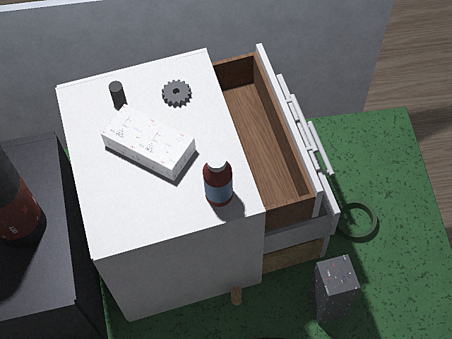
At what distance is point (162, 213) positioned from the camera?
108.6 centimetres

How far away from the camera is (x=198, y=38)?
1.667 meters

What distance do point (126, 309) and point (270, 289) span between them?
31.3 cm

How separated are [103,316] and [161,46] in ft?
2.339

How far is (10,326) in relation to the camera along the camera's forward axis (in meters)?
1.108

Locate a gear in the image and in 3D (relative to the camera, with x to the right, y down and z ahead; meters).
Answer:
(176,97), at (-0.090, -0.132, 1.184)

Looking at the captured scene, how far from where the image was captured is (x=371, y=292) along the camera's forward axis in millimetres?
1384

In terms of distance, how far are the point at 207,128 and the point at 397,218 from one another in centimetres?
55.2

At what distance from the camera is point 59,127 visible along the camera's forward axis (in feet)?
6.353

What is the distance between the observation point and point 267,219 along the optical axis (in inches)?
45.31

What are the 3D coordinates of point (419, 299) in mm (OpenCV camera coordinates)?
(412, 278, 1373)

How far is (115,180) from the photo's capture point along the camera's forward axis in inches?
44.08

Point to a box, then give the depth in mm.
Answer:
(333, 289), 1192 mm

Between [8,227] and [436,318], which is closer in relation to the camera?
[8,227]

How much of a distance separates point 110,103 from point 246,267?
16.52 inches

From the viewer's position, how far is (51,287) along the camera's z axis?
1.101 m

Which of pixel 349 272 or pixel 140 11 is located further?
pixel 140 11

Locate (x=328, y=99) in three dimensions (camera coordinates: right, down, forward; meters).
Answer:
(0.316, -0.215, 1.991)

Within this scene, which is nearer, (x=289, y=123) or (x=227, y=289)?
(x=289, y=123)
